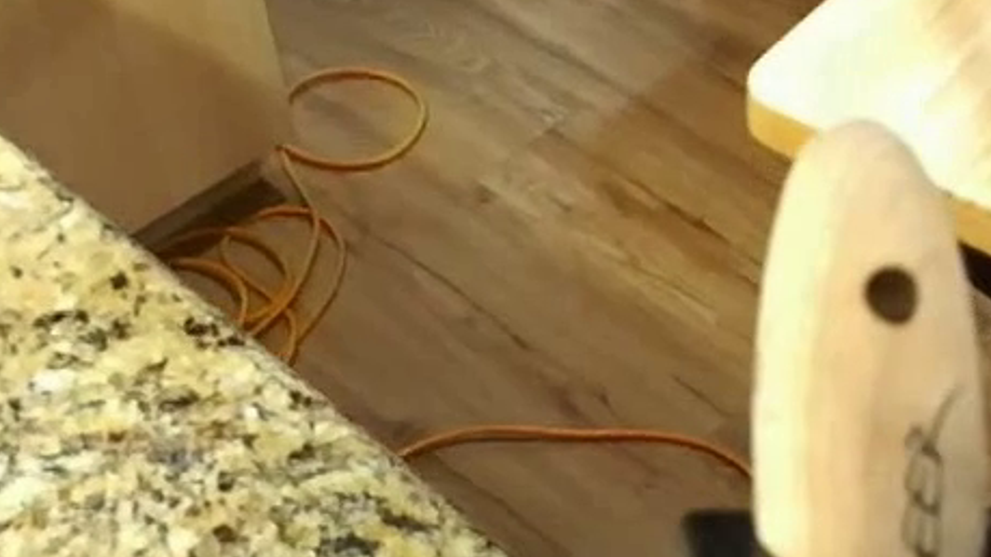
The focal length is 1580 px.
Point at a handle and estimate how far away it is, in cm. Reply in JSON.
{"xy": [869, 411], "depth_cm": 14.7}
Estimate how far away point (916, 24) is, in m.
0.522
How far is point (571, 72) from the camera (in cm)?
193.7
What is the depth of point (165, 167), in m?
1.644
